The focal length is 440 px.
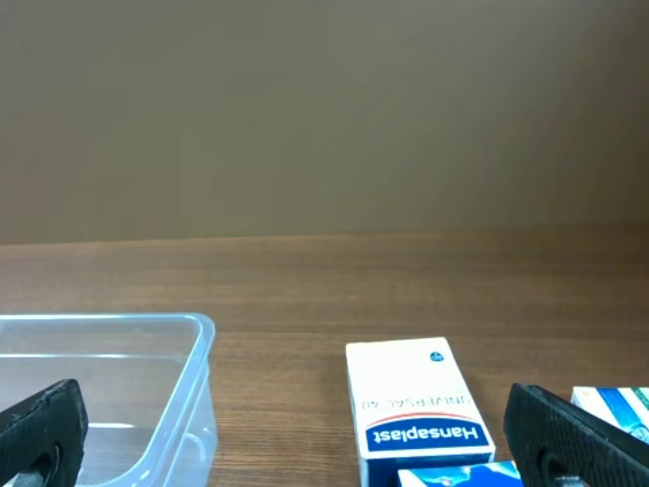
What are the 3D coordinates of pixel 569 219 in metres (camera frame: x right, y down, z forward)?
(0.343, -0.033, 0.625)

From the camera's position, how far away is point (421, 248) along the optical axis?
584 mm

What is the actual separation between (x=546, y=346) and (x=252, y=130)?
0.418 metres

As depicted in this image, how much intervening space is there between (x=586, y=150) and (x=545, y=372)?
349 millimetres

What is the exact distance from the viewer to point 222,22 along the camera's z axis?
0.514m

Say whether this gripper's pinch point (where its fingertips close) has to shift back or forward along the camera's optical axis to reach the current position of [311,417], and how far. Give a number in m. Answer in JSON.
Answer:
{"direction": "forward", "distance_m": 0.240}

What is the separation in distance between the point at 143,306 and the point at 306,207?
0.255 m

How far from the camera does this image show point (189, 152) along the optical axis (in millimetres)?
587

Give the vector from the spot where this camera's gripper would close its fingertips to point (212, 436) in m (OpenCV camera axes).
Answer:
(-0.075, 0.102, 0.212)

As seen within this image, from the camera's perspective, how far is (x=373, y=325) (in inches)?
17.18

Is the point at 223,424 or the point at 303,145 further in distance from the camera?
the point at 303,145

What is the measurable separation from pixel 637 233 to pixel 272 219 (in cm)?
49.6

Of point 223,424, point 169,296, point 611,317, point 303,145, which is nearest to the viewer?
point 223,424

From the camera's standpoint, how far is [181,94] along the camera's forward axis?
0.552m

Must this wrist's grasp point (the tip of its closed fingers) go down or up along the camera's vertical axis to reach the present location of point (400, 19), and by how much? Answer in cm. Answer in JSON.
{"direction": "up", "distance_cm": 29.5}

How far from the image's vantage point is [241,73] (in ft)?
1.773

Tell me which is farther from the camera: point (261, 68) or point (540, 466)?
point (261, 68)

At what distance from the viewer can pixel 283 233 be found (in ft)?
2.101

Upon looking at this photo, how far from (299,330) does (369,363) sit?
117 mm

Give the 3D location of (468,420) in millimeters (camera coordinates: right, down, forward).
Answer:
(91, 112, 280)

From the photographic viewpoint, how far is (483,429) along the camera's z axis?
0.275 metres

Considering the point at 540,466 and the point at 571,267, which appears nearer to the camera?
the point at 540,466

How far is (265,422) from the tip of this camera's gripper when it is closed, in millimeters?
260

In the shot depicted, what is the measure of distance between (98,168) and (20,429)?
1.994ft

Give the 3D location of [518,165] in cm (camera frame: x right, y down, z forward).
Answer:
(25.7, -10.3, 59.1)

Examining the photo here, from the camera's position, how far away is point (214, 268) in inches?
22.10

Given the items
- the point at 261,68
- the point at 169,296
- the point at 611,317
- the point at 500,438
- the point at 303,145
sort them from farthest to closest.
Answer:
the point at 303,145, the point at 261,68, the point at 169,296, the point at 611,317, the point at 500,438
